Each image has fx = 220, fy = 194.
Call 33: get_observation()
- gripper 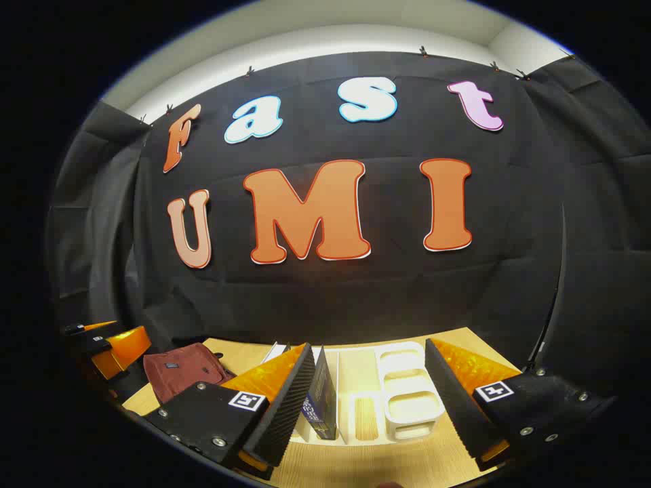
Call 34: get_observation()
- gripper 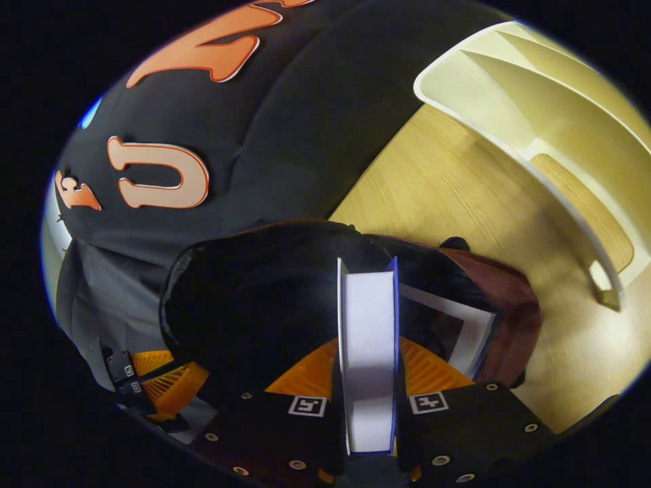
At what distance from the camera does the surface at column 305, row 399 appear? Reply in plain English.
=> Roughly 6.5 cm.
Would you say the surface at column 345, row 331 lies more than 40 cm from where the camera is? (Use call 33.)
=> Yep.
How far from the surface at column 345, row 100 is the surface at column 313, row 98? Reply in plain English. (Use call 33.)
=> Close to 10.4 cm.
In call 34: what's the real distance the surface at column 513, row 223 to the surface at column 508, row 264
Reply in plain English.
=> ~6.1 cm
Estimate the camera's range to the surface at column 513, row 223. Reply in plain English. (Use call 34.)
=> Its depth is about 19.6 cm.
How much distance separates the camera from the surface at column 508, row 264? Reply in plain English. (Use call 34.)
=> 19.6 cm or so.
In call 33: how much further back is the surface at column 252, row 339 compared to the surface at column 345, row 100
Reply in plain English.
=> Looks like 21.0 cm.
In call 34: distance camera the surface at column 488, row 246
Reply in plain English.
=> I'd estimate 22.8 cm.
